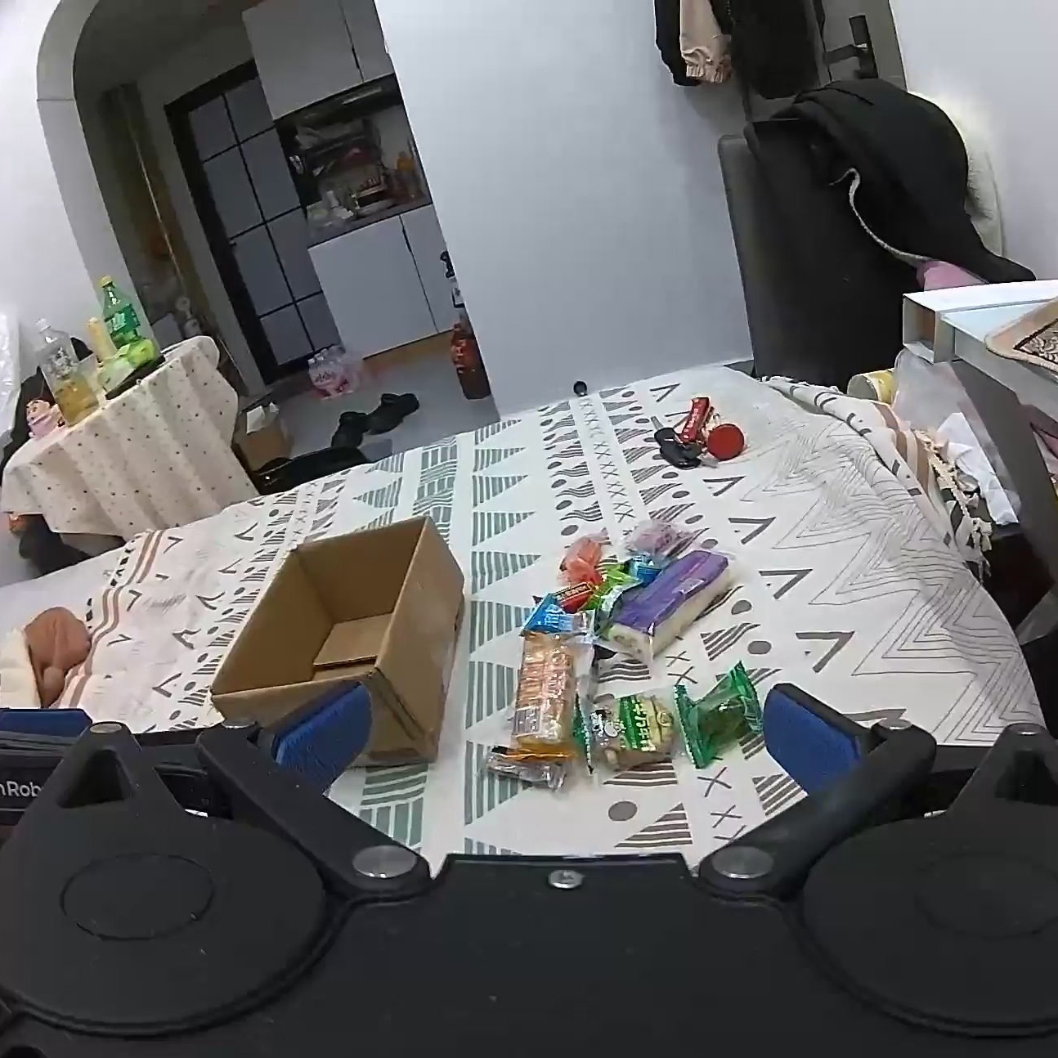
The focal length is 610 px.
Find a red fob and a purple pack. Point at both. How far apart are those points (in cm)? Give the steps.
Red fob: pixel (728, 441), depth: about 63.5 cm
Purple pack: pixel (671, 601), depth: about 45.3 cm
Offset in the image plane: about 18.0 cm
Depth offset = 63.5 - 45.3 = 18.2 cm
Total distance = sqrt(offset in the image plane^2 + depth offset^2) = sqrt(18.0^2 + 18.2^2) = 25.6 cm
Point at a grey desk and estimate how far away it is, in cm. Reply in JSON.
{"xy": [1021, 384], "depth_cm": 25.8}
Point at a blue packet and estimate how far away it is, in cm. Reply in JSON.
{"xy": [552, 614], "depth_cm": 47.3}
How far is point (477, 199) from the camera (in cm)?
144.1
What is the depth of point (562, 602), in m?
0.504
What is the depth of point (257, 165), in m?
2.549
